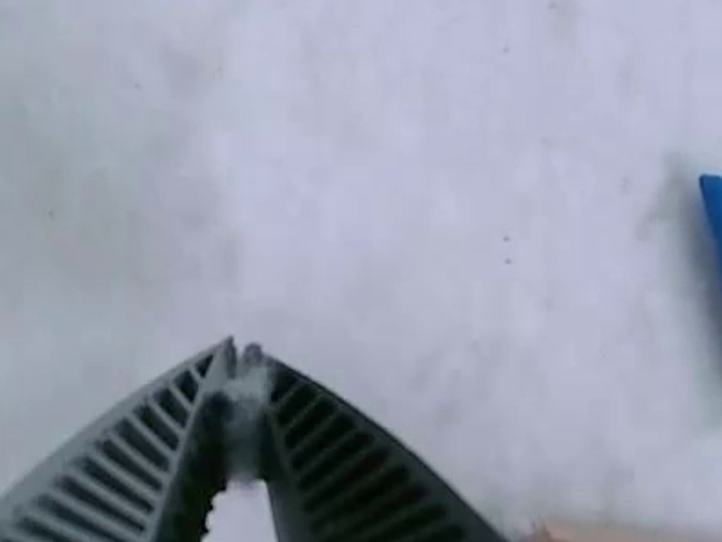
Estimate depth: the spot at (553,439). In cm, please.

15.9

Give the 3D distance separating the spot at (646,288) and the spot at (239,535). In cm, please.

8.8

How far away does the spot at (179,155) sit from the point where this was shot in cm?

14.3

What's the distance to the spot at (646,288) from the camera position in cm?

15.7

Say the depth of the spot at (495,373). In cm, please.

15.6

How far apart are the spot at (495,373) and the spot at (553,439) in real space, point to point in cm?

1.7

